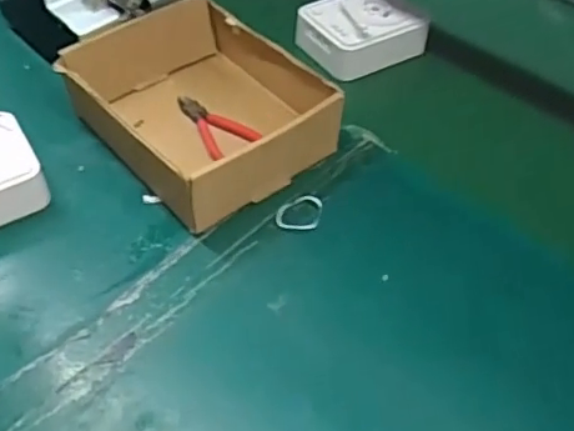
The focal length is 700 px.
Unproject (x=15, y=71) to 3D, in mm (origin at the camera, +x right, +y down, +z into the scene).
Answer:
(-288, -152, 735)

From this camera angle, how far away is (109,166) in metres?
0.651

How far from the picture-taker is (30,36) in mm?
766

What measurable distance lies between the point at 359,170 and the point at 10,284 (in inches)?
12.58

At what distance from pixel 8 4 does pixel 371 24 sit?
412 mm

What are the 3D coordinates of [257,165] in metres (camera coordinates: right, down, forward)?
(-0.025, -0.042, 0.591)

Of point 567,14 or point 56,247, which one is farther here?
point 567,14

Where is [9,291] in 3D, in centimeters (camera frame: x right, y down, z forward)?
(-22.4, 6.1, 56.4)

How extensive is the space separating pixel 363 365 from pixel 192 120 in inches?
11.70

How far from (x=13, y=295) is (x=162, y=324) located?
0.127 m

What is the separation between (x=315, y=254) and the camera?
591 millimetres

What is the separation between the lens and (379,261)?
0.587 metres

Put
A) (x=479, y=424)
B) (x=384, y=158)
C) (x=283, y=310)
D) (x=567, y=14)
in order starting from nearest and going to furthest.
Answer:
1. (x=479, y=424)
2. (x=283, y=310)
3. (x=384, y=158)
4. (x=567, y=14)

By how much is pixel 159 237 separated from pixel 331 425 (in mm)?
214

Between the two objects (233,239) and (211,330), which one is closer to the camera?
(211,330)

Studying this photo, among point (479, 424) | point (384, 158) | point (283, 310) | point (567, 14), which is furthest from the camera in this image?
point (567, 14)

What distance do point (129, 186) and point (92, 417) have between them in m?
0.218

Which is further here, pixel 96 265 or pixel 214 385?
pixel 96 265

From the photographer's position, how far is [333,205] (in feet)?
2.040

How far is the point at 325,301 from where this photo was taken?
0.560m

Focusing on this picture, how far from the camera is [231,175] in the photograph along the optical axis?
0.578m

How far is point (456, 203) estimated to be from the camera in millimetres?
629

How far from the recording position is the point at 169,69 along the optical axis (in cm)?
74.0
